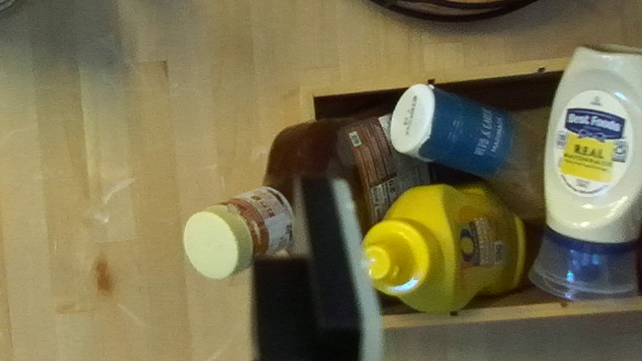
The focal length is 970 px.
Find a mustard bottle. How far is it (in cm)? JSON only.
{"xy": [444, 253], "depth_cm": 52.2}
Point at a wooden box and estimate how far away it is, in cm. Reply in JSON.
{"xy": [512, 87], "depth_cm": 57.1}
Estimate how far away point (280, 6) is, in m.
0.630
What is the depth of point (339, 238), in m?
0.146
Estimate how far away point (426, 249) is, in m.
0.507
